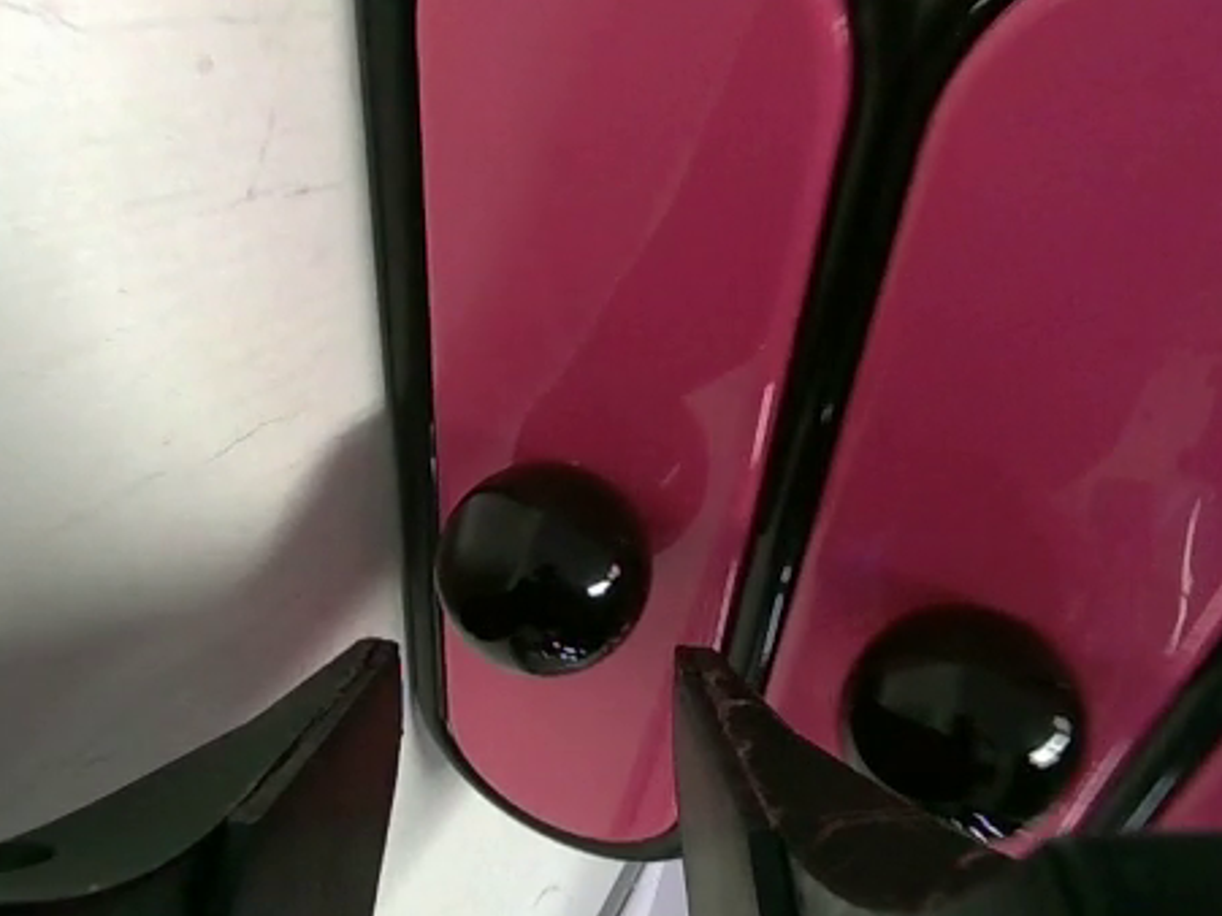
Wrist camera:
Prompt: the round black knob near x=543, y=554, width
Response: 2.9 cm

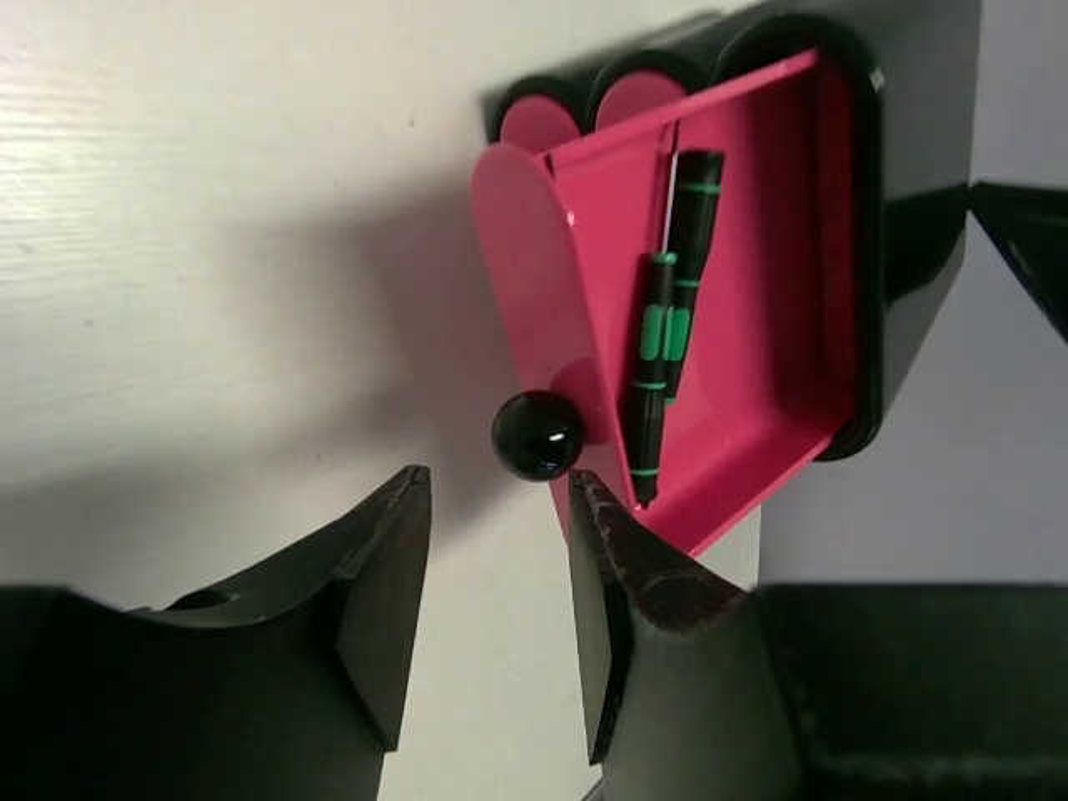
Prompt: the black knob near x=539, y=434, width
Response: 3.0 cm

